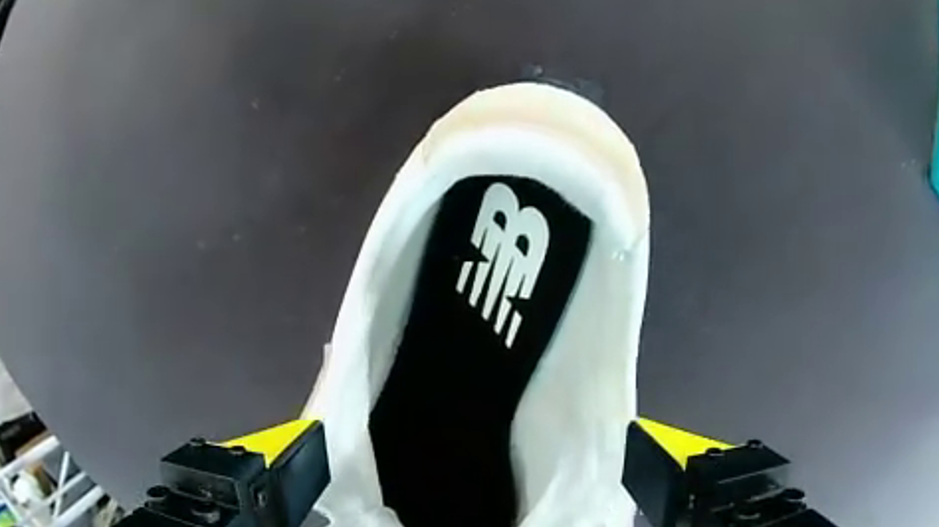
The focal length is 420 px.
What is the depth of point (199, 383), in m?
0.23
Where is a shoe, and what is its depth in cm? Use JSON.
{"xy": [474, 399], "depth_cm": 17.0}
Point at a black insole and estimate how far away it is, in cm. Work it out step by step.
Pixel: (492, 286)
Opposite edges: (398, 348), (528, 382)
Size in the image = √((528 - 398)² + (382 - 348)²) = 134 px
Physical size ≈ 5.6 cm
Depth = focal length · physical size / size in the image = 420 · 5.6 / 134 = 17.6 cm
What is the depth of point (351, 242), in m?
0.20
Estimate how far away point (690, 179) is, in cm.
18.2
